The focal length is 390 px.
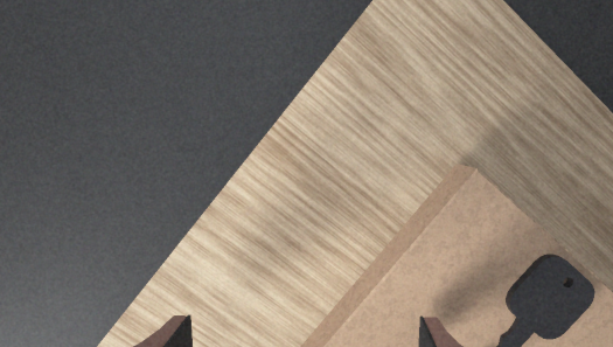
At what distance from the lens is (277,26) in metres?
0.15

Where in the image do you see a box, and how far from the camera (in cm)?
(468, 292), 13.6 cm

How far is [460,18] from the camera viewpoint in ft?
0.48

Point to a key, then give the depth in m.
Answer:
(542, 305), 0.133 m

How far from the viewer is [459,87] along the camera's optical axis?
148 mm

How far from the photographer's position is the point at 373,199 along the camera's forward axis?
0.502ft

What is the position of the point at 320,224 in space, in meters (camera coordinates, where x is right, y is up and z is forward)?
(0.006, -0.021, 0.154)

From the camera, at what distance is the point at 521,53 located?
14.7 centimetres

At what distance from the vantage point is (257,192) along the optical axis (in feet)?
0.50

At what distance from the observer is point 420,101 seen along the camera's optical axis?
0.488 feet

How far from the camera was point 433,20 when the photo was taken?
0.15 meters

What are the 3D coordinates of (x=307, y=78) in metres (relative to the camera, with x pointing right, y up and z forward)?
(0.001, 0.035, 0.149)
